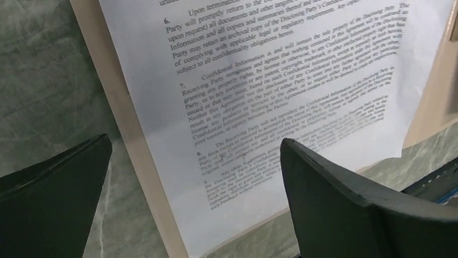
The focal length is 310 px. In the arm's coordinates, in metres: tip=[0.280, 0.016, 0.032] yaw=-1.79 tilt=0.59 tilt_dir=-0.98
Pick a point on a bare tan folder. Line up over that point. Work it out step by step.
Bare tan folder: at (437, 112)
Spot straight below the gripper: (175, 121)
Error right in the picture ≈ 0.268 m
Error up in the picture ≈ -0.053 m (measured parallel to the ground, though from here the point appears above the landing spot)
Picture right, in the arm's axes = (cos(yaw), sin(yaw)) = (cos(-1.79), sin(-1.79)) = (-0.217, -0.976)
Picture up, in the arm's axes = (-sin(yaw), cos(yaw)) = (0.976, -0.217)
Move = error right · picture right + error up · picture up = 0.268 · (-0.217, -0.976) + (-0.053) · (0.976, -0.217) = (-0.110, -0.250) m
Goal = tip + move = (0.280, 0.016) + (-0.110, -0.250) = (0.170, -0.234) m
Length of the move = √((-0.110)² + (-0.250)²) = 0.273 m
Lined up before moving (within 0.02 m)? 0.273 ≥ 0.02, so no
